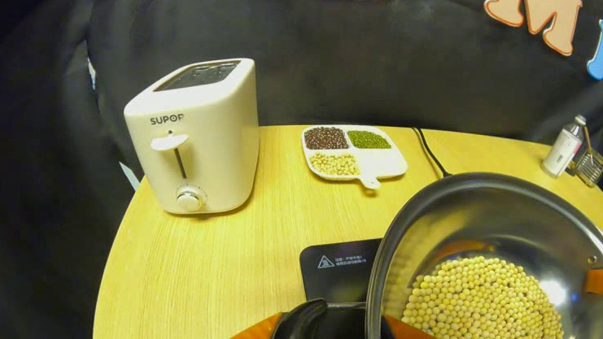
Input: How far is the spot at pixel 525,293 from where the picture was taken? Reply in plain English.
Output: About 14.3 centimetres.
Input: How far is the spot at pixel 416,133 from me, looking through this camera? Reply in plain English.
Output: The spot at pixel 416,133 sits about 48.3 centimetres away.
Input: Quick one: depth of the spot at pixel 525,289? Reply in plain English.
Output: I'd say 14.5 centimetres.
